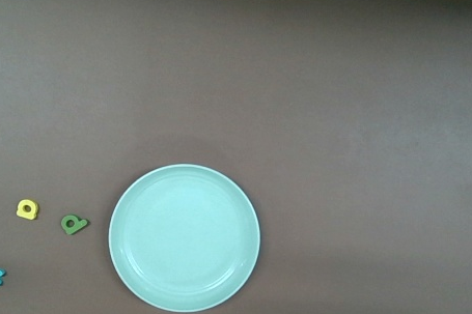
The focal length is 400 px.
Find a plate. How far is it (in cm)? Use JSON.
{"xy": [184, 229], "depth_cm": 55.0}
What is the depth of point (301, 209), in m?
0.551
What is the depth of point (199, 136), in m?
0.535
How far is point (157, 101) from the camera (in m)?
0.527
